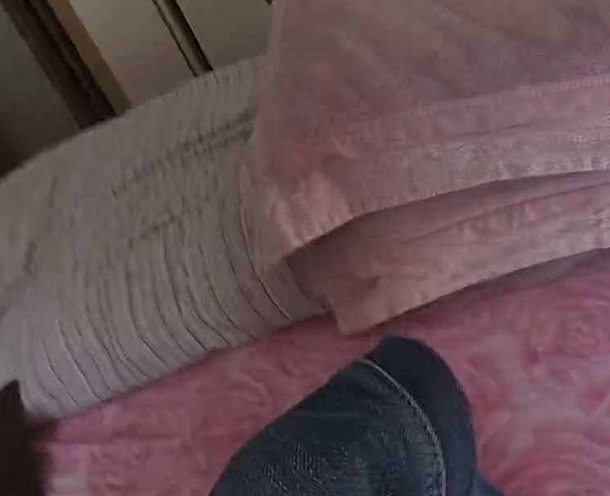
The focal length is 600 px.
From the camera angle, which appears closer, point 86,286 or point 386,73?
point 386,73

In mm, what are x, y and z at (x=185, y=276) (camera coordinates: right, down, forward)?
(-103, 23, 515)

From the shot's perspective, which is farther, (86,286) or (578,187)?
(86,286)

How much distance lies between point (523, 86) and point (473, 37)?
57 mm

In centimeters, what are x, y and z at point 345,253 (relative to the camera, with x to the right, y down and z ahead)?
(3.1, 0.4, 47.1)

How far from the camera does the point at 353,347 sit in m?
0.491

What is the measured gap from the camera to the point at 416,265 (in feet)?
1.540

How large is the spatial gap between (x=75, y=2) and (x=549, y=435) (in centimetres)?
147.1

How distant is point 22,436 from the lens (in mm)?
493

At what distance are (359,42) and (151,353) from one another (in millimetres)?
323

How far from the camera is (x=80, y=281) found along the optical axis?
1.820 ft

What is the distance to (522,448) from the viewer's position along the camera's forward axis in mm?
367

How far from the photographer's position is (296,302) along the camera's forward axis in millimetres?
498

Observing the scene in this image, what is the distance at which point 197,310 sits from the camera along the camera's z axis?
0.518 meters

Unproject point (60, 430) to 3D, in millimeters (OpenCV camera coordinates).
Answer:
(-245, 170, 540)

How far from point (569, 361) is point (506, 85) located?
0.203 m

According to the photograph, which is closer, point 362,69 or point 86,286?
point 362,69

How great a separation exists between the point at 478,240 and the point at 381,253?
0.250 feet

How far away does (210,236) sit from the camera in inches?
19.79

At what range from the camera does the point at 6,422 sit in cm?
50.6

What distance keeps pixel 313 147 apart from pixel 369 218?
69 millimetres
